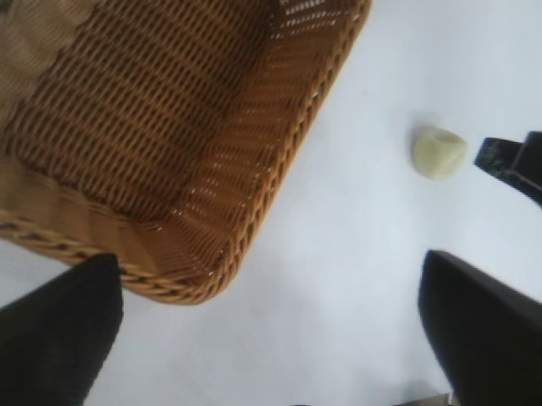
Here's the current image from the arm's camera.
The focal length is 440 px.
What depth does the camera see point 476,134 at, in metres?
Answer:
0.546 m
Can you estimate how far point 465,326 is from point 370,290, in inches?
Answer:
15.5 in
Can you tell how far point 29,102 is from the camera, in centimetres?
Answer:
27.9 cm
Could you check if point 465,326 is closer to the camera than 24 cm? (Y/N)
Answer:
Y
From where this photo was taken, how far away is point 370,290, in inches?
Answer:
19.0 in
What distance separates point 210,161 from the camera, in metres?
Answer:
0.338 m
